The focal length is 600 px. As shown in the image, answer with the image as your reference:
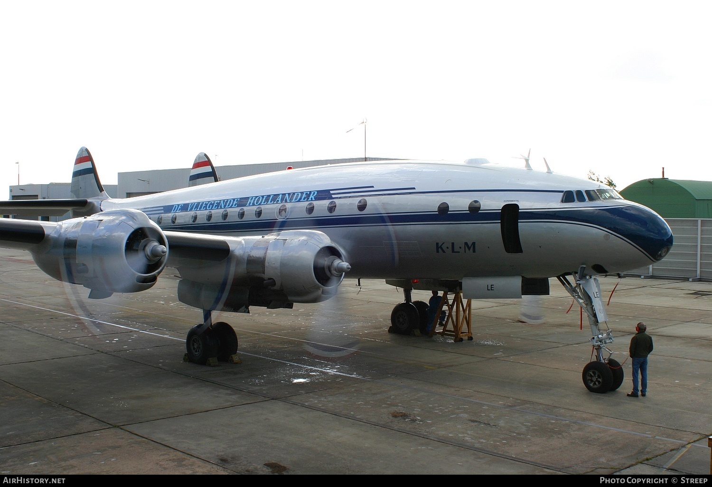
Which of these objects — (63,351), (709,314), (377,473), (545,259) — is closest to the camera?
(377,473)

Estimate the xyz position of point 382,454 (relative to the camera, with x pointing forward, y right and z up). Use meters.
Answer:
(7.57, 0.33, -2.66)

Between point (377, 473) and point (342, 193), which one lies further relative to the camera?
point (342, 193)

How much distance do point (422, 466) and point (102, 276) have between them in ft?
20.4

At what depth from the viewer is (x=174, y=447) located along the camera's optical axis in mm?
7781

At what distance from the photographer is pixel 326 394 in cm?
1043

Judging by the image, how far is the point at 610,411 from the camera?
9.48 meters

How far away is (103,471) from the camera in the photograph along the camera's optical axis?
22.8 ft

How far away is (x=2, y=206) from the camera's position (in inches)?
571

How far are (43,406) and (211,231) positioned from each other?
6.23 metres

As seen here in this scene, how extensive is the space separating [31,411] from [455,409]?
6689mm

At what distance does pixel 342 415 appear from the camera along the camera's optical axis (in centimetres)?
921

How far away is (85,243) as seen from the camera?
10.2m

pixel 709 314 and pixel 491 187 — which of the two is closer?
pixel 491 187

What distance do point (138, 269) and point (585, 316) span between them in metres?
14.8

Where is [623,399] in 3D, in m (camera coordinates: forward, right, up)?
(10.15, 4.53, -2.64)

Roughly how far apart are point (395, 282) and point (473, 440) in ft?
26.0

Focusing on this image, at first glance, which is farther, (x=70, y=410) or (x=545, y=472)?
(x=70, y=410)

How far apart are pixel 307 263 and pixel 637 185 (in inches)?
1502

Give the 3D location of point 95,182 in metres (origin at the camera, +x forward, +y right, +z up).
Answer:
(19.88, -8.65, 2.03)

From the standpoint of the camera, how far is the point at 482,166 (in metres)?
12.4

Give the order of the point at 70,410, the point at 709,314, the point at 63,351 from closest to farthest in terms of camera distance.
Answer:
the point at 70,410 → the point at 63,351 → the point at 709,314

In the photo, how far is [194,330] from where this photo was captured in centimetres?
1292
